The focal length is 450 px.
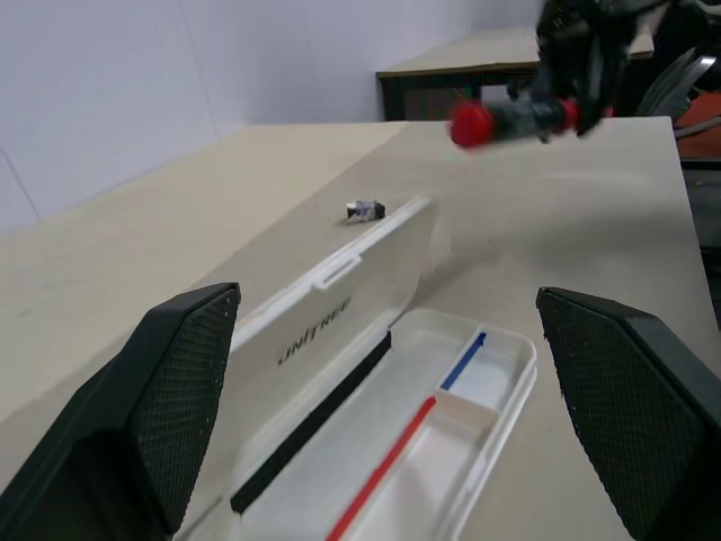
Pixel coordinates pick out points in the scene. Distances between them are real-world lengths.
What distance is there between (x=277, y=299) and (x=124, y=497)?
11.6cm

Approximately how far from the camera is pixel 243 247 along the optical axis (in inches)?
17.68

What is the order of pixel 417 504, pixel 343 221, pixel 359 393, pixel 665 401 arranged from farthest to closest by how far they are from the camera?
pixel 343 221
pixel 359 393
pixel 417 504
pixel 665 401

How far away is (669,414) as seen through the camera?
0.204 feet

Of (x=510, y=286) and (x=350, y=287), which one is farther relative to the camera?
(x=510, y=286)

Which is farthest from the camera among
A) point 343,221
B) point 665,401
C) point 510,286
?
point 343,221

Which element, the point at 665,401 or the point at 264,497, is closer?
the point at 665,401

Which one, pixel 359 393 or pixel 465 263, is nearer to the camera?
pixel 359 393

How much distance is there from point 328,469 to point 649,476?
6.51 inches

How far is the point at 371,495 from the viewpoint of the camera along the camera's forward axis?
19.3cm

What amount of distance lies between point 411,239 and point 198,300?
0.554 ft

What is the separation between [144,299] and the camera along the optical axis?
0.39 m

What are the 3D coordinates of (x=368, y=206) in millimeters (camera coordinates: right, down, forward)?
(10, -66, 456)

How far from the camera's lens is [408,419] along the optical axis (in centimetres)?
22.7

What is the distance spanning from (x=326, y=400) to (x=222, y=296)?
0.501 ft

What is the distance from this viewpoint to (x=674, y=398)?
2.42 inches

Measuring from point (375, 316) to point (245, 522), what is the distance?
0.12 metres

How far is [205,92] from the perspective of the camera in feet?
2.77

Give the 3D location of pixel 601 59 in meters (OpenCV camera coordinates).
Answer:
(0.144, -0.127, 0.263)

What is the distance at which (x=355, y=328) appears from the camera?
0.24 meters

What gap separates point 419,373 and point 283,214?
307 mm

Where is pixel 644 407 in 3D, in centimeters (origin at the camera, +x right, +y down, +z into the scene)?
(4.3, 2.1, 6.7)

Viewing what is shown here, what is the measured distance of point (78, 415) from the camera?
0.06 m
